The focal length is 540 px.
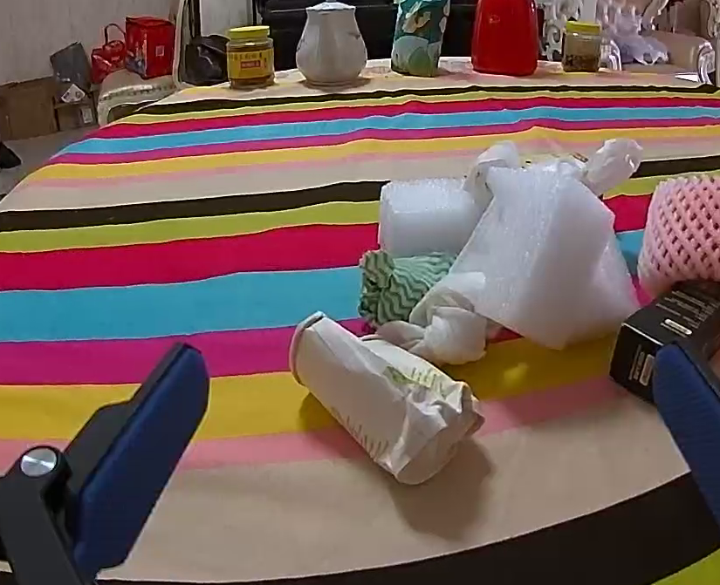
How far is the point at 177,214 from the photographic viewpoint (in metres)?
0.505

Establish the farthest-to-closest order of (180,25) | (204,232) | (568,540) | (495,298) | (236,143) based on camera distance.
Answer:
1. (180,25)
2. (236,143)
3. (204,232)
4. (495,298)
5. (568,540)

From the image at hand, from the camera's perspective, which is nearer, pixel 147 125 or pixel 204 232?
pixel 204 232

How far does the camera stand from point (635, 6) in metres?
3.115

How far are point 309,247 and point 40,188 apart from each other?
38.3 centimetres

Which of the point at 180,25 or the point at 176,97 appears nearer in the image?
the point at 176,97

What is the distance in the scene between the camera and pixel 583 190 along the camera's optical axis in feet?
0.941

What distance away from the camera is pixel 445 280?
318 millimetres

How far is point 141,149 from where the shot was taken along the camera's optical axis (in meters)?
0.678

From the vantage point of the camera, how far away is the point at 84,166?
2.081 ft

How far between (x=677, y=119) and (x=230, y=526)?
0.870 metres

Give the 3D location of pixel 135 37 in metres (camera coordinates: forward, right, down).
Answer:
(2.913, -1.472, -1.523)

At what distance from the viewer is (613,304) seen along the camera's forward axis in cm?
29.9

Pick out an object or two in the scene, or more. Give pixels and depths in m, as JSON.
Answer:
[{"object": "yellow-lidded jar", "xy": [249, 57], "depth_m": 0.937}, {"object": "red thermos", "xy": [506, 18], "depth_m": 0.967}, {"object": "striped tablecloth", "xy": [225, 182], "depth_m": 0.566}, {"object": "green patterned wrapper", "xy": [400, 282], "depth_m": 0.332}, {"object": "white teapot", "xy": [332, 40], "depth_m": 0.895}, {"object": "crumpled paper cup", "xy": [382, 400], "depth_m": 0.237}]

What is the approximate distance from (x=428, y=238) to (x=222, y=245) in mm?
179

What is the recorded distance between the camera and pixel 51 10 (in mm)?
3033

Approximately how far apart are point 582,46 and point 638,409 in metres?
1.034

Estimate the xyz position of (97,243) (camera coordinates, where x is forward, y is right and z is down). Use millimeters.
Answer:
(456, -244, -35)
